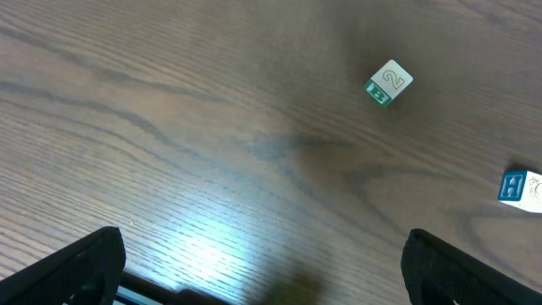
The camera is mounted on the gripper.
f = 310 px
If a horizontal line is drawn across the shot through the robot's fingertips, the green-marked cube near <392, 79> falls above it.
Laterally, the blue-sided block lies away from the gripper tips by 9.5 inches right.
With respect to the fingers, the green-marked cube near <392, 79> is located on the right.
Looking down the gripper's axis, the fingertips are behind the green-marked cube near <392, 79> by 8.6 inches.
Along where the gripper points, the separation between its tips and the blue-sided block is 6.7 inches.
